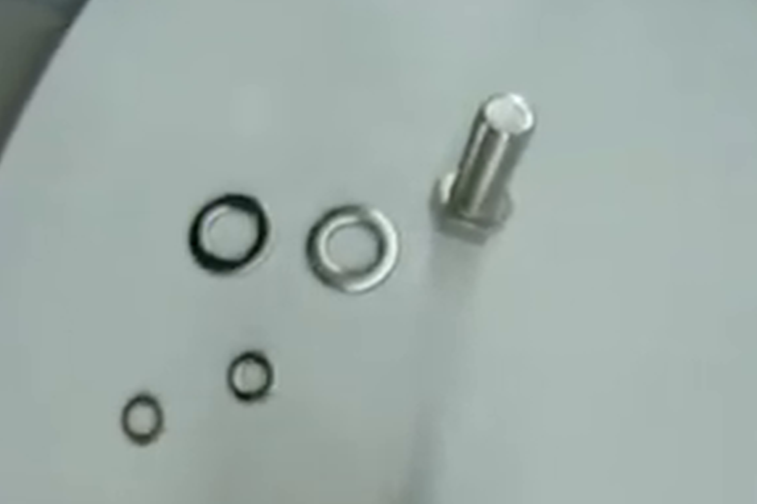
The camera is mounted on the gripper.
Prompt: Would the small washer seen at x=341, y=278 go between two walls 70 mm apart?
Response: Yes.

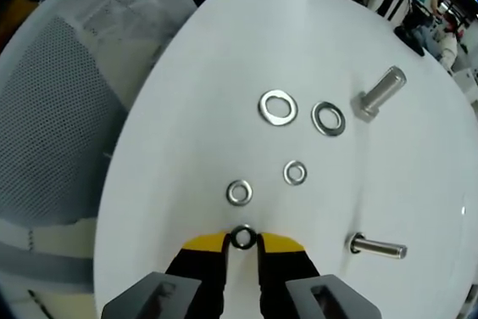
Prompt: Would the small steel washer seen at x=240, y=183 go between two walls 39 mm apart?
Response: Yes.

